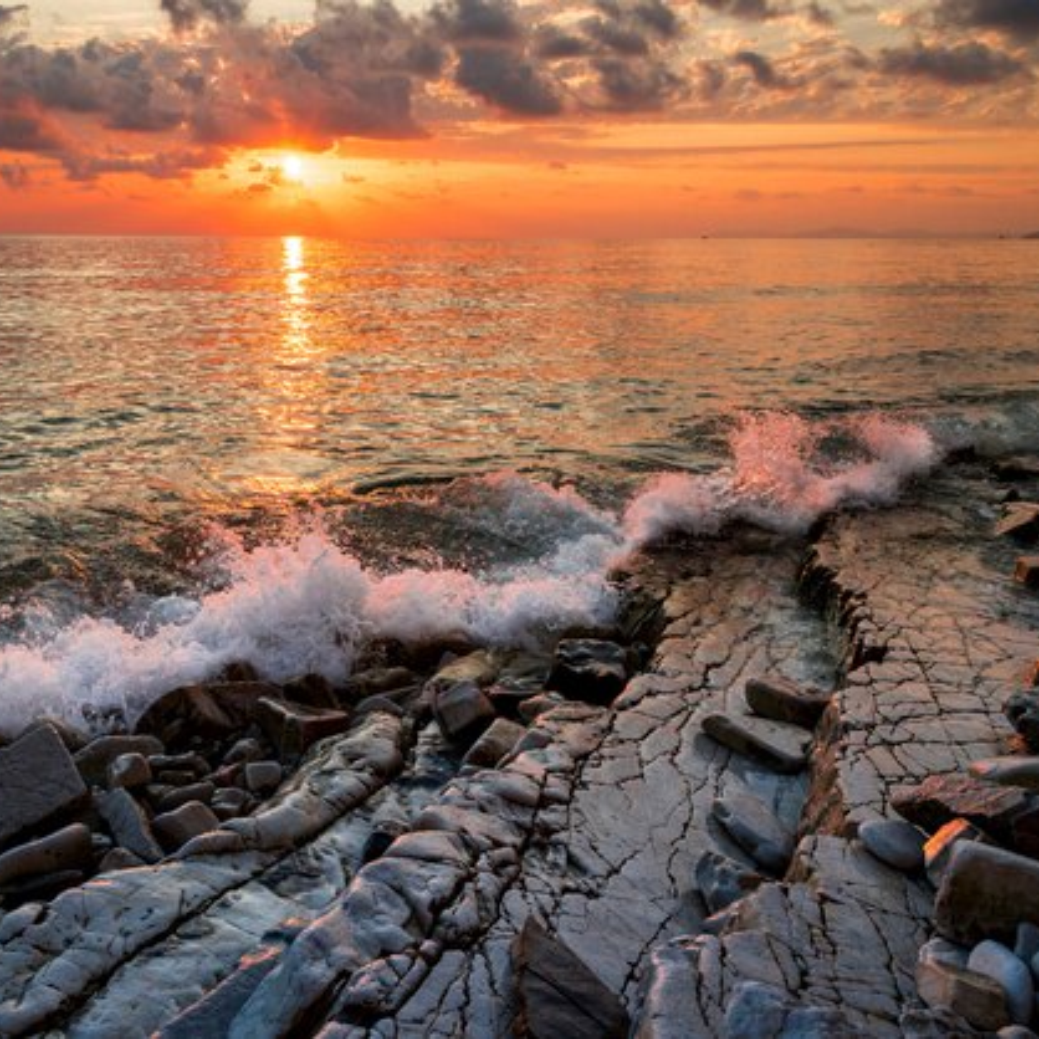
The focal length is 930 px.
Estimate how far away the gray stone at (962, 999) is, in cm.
277.7
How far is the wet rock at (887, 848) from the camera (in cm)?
368.8
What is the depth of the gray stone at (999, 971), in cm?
287.0
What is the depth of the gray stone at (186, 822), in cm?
482.6
